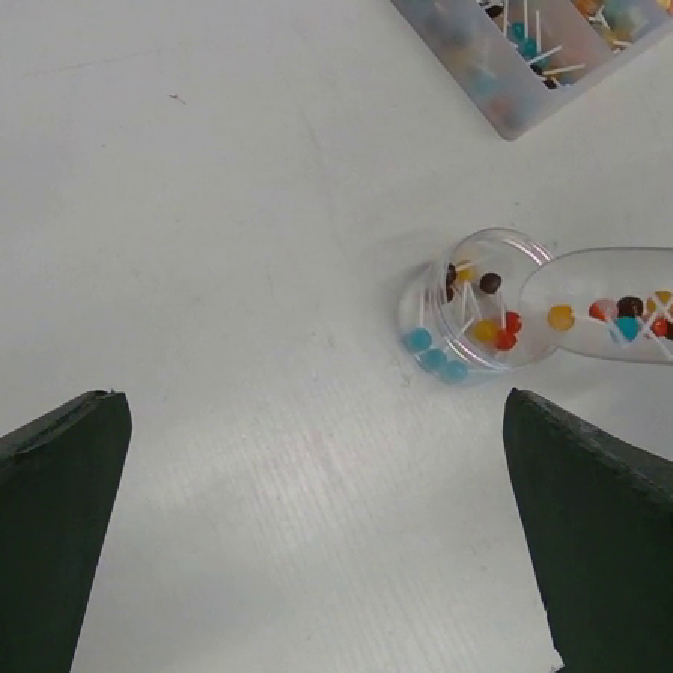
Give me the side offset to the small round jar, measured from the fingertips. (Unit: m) 0.087 m right.
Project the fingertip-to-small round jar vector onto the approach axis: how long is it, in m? 0.161 m.
